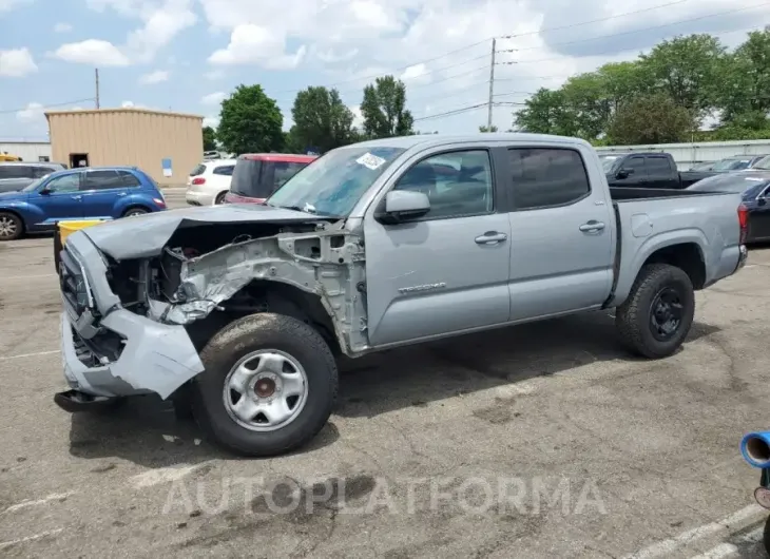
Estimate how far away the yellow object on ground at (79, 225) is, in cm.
560.2
